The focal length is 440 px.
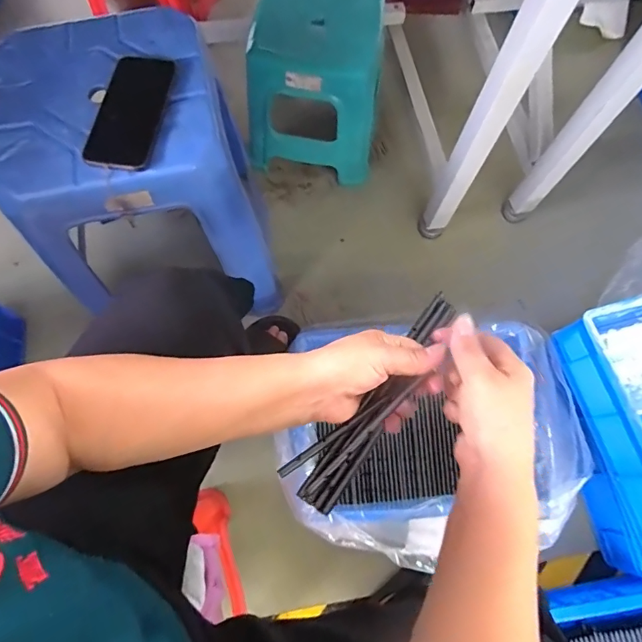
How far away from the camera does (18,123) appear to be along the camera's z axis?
1.710 feet

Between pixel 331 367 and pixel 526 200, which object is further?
pixel 526 200

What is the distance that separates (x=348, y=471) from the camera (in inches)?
14.92

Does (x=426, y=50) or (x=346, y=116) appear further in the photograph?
(x=426, y=50)

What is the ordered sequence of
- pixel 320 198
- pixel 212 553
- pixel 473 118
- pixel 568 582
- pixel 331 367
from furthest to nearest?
pixel 320 198
pixel 568 582
pixel 473 118
pixel 212 553
pixel 331 367

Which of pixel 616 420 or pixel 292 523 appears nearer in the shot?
pixel 616 420

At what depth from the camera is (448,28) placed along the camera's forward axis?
103.0 centimetres

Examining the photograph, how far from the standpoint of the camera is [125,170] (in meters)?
0.50

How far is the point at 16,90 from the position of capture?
536 mm

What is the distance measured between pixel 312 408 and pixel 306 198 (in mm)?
742

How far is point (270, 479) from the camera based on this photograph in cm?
81.7

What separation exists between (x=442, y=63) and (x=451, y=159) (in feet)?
1.56

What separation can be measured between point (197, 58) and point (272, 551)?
0.79 metres

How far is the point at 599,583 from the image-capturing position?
0.77m

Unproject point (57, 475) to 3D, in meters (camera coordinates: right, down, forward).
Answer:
(-0.198, 0.116, 0.325)

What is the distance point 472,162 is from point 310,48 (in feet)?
1.20

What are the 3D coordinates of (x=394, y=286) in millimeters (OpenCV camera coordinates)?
(159, -77, 969)

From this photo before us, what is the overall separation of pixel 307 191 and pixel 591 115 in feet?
1.82

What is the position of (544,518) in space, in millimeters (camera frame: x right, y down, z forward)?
(319, 283, 643)

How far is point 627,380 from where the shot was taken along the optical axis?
0.77 meters

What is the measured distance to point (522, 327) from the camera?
78.4 centimetres

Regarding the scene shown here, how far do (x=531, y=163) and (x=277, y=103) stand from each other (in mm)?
538

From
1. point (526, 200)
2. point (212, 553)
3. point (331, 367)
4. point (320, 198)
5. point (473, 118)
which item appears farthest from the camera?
point (320, 198)
